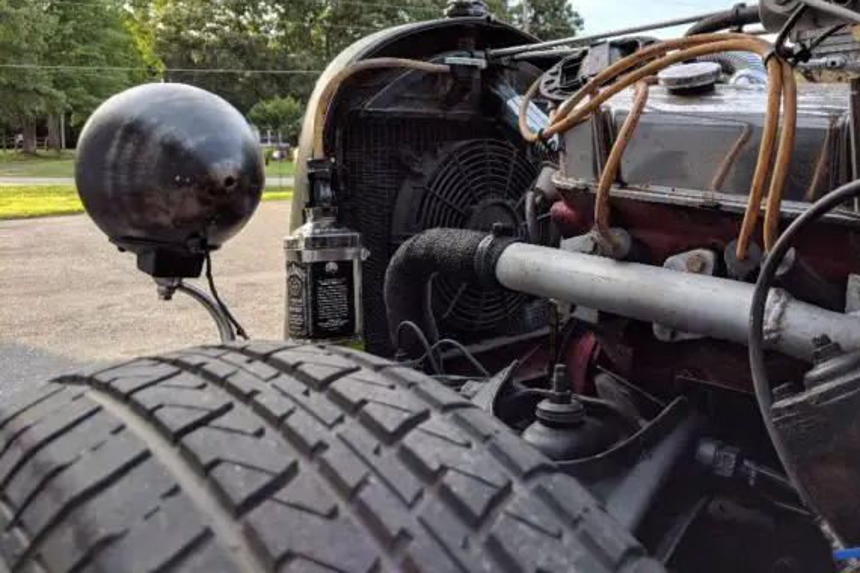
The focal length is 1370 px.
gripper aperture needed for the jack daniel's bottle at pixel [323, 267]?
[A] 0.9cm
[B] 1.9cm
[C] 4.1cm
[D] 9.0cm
[D] 9.0cm
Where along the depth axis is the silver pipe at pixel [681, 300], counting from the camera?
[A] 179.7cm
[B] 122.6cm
[B] 122.6cm
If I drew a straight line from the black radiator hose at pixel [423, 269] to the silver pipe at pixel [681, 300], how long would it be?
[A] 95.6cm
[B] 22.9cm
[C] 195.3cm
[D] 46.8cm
[D] 46.8cm
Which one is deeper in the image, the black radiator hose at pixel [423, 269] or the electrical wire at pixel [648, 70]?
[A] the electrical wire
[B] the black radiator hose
[B] the black radiator hose
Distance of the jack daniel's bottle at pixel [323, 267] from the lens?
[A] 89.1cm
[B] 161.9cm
[B] 161.9cm
